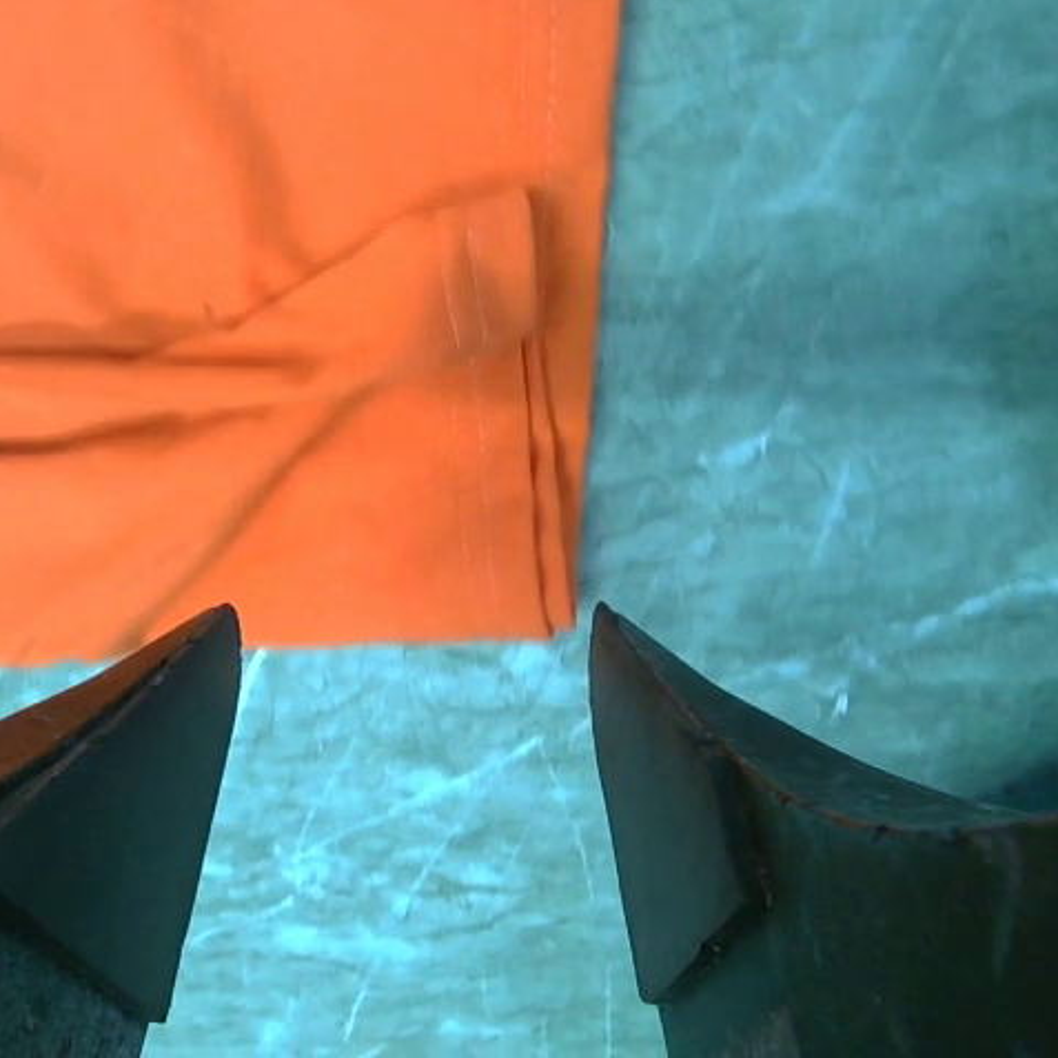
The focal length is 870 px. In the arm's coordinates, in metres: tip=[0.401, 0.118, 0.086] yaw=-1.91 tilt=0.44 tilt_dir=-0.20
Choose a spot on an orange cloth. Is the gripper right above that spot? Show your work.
Orange cloth: pixel (140, 309)
Where the gripper would land: (441, 473)
Offset right in the picture ≈ -0.069 m
Offset up in the picture ≈ 0.039 m
Picture right, in the arm's axes = (cos(yaw), sin(yaw)) = (cos(-1.91), sin(-1.91)) = (-0.333, -0.943)
Picture up, in the arm's axes = (-sin(yaw), cos(yaw)) = (0.943, -0.333)
Move = offset right × picture right + offset up × picture up = -0.069 × (-0.333, -0.943) + 0.039 × (0.943, -0.333) = (0.060, 0.052) m
Goal = tip + move = (0.401, 0.118) + (0.060, 0.052) = (0.461, 0.170) m
Distance to move = √(0.060² + 0.052²) = 0.079 m
Lined up (within 0.02 m)? 0.079 ≥ 0.02, so no
